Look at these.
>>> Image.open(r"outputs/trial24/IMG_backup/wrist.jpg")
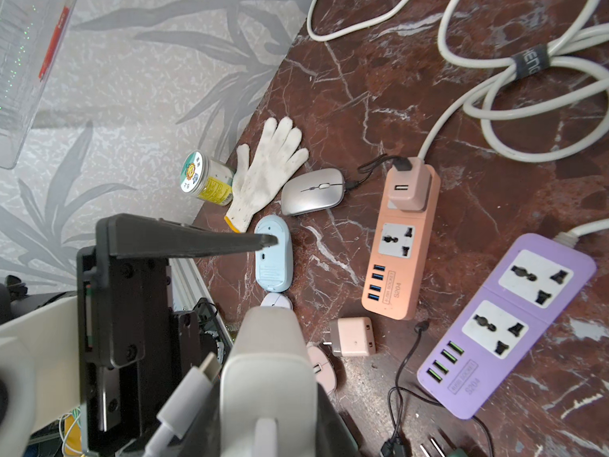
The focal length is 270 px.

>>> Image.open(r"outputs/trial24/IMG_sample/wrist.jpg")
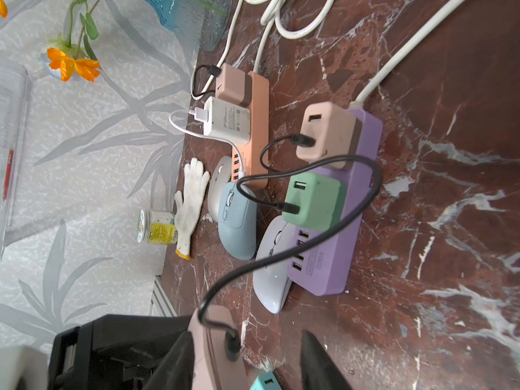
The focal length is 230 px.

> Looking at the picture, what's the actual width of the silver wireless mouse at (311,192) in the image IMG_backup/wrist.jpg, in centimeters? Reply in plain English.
Probably around 5.7 cm.
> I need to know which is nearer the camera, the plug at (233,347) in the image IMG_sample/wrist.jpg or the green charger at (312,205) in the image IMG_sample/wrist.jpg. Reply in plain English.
The plug is closer.
